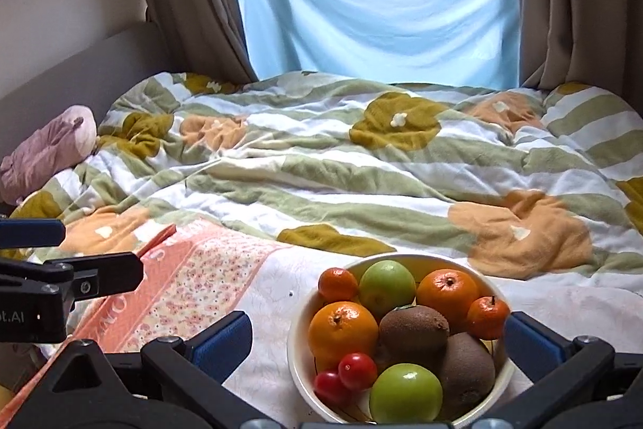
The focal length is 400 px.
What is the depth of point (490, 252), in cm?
67.7
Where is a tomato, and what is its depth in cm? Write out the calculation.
Position in the image: (358, 370)
Opposite edges: (338, 375), (376, 368)
Span in pixels = √((376 - 338)² + (375 - 368)²) = 39 px
True span ≈ 2.9 cm
Depth = focal length × true span / span in pixels = 400 × 2.9 / 39 = 29.7 cm
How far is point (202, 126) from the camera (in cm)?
113.2
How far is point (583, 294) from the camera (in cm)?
37.9
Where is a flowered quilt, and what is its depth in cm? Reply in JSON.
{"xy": [558, 188], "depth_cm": 77.2}
